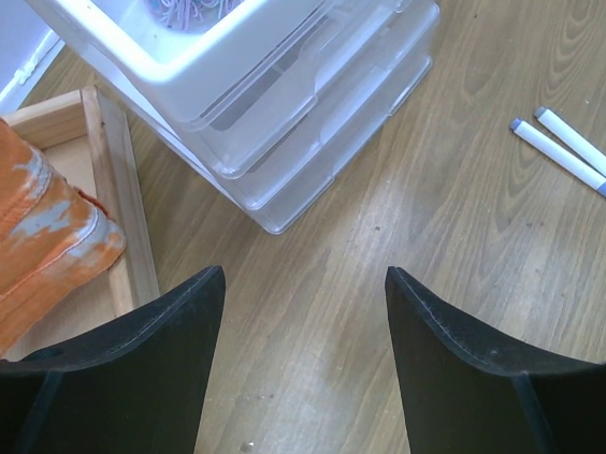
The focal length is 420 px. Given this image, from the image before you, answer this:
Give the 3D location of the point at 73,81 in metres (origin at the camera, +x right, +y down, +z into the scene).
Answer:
(-0.257, -0.164, 0.478)

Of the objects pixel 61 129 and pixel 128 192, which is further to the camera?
pixel 61 129

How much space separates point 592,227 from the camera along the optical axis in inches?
13.62

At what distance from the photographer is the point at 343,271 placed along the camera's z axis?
0.369m

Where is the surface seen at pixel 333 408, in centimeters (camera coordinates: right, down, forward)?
(2.5, 14.7, 33.9)

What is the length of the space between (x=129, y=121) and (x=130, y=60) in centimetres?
30.4

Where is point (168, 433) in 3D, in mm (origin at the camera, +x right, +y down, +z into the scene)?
(-31, 48, 99)

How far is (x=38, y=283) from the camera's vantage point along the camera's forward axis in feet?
1.019

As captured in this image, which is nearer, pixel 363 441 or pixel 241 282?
pixel 363 441

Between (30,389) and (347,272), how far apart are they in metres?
0.323

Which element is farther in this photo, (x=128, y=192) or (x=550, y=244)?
(x=128, y=192)

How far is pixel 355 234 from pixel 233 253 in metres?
0.112

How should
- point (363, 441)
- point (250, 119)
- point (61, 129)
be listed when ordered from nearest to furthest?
point (250, 119) → point (363, 441) → point (61, 129)

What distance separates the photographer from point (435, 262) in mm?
359

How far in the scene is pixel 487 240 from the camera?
0.357 metres

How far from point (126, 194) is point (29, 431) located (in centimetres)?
35.7

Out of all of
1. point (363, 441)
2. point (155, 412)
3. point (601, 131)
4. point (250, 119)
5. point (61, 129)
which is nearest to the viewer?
point (155, 412)

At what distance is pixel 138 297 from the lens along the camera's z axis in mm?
349

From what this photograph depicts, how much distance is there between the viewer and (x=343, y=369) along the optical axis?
0.346m

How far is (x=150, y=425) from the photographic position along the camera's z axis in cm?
9.0

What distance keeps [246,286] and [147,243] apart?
10.4cm

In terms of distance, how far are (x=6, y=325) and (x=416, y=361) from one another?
0.328m

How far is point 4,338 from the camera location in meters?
0.322
